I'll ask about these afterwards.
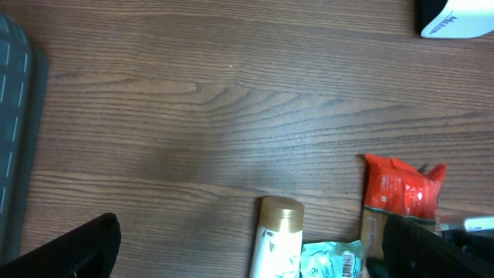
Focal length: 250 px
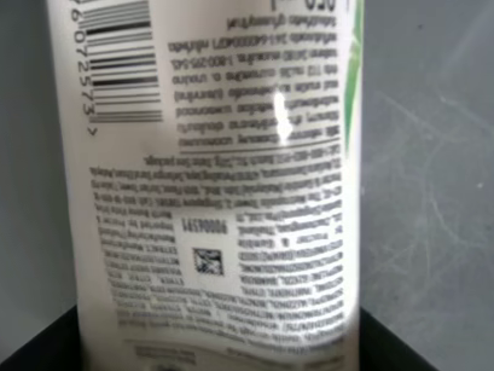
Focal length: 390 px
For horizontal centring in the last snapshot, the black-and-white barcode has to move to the right.
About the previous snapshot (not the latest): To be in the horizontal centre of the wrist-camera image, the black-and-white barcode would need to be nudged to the left.
